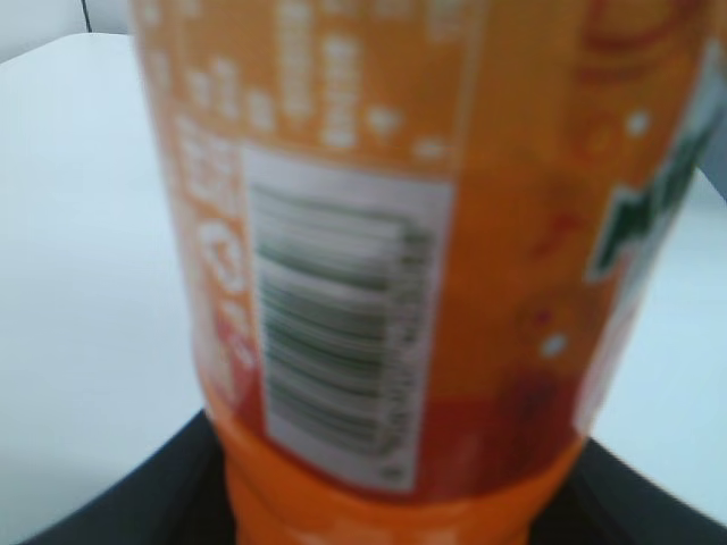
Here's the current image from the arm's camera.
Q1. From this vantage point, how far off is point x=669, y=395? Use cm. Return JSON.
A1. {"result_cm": 22.6}

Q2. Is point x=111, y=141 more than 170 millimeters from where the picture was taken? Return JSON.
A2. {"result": true}

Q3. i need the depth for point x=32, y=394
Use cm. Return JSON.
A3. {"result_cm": 21.6}

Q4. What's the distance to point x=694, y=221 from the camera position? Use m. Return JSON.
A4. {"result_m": 0.337}

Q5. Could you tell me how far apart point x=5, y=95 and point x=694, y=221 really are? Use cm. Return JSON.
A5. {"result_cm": 47.4}

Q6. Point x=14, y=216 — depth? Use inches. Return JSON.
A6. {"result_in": 11.8}

